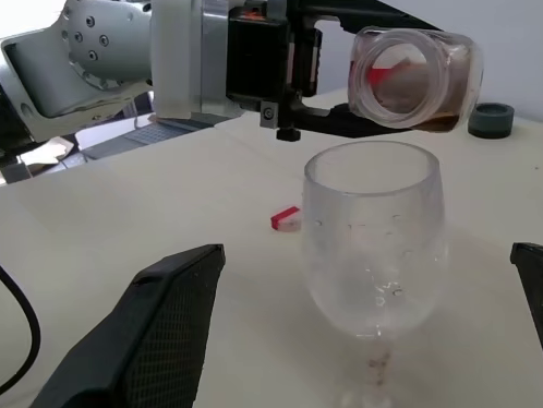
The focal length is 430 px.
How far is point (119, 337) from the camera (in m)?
0.063
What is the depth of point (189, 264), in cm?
8.4
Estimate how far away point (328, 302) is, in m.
0.199
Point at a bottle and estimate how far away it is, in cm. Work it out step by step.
Location: (423, 96)
Opposite edges: (350, 73), (479, 84)
Size in the image = √((479 - 350)² + (84 - 73)²) = 129 px
True size ≈ 5.8 cm
Distance = focal length × true size / size in the image = 430 × 5.8 / 129 = 19.3 cm
